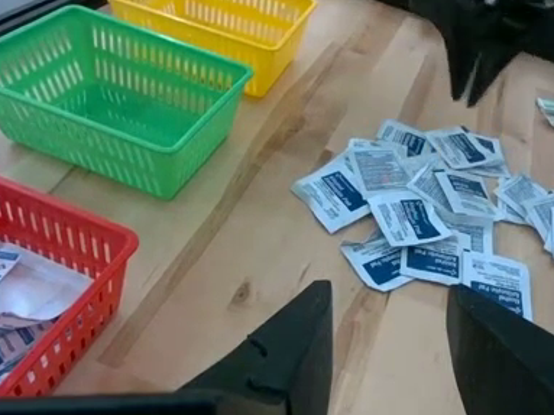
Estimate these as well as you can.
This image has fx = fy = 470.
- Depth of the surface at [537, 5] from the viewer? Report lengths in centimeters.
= 29.6
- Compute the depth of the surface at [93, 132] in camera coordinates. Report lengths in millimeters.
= 299
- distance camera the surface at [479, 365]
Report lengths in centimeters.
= 8.1
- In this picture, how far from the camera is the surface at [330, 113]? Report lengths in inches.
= 16.6
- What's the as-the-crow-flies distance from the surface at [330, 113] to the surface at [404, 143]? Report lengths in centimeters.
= 7.2
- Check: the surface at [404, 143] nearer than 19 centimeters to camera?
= no
